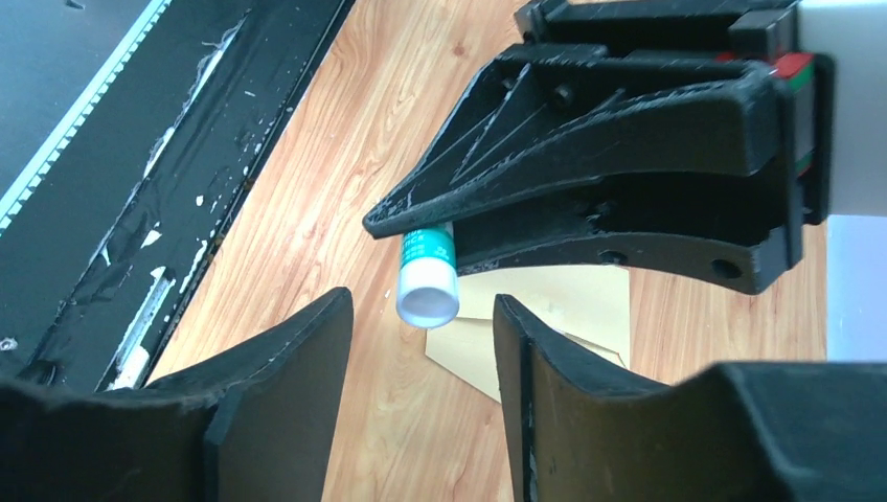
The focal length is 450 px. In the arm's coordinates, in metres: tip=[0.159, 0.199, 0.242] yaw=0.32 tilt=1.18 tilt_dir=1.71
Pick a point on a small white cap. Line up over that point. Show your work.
Small white cap: at (429, 279)
Going straight down, the gripper lands at: (421, 302)
Offset right in the image ~ -0.004 m
Offset up in the image ~ 0.003 m
Image right, in the arm's axes = (cos(yaw), sin(yaw)) = (cos(0.32), sin(0.32)) = (0.949, 0.315)
Image up, in the arm's axes = (-sin(yaw), cos(yaw)) = (-0.315, 0.949)
Move = offset right * image right + offset up * image up = -0.004 * (0.949, 0.315) + 0.003 * (-0.315, 0.949) = (-0.005, 0.002) m
Goal = tip + move = (0.159, 0.199) + (-0.005, 0.002) = (0.154, 0.201) m
Distance to move = sqrt((-0.005)**2 + 0.002**2) = 0.005 m
Already lined up (within 0.02 m)? 0.005 < 0.02, so yes
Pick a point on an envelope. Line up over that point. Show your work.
Envelope: at (574, 295)
Going straight down, the gripper lands at: (421, 302)
Offset right in the image ~ 0.248 m
Offset up in the image ~ 0.049 m
Image right, in the arm's axes = (cos(yaw), sin(yaw)) = (cos(0.32), sin(0.32)) = (0.949, 0.315)
Image up, in the arm's axes = (-sin(yaw), cos(yaw)) = (-0.315, 0.949)
Move = offset right * image right + offset up * image up = 0.248 * (0.949, 0.315) + 0.049 * (-0.315, 0.949) = (0.220, 0.125) m
Goal = tip + move = (0.159, 0.199) + (0.220, 0.125) = (0.379, 0.324) m
Distance to move = sqrt(0.220**2 + 0.125**2) = 0.253 m
Already lined up (within 0.02 m)? 0.253 >= 0.02, so no
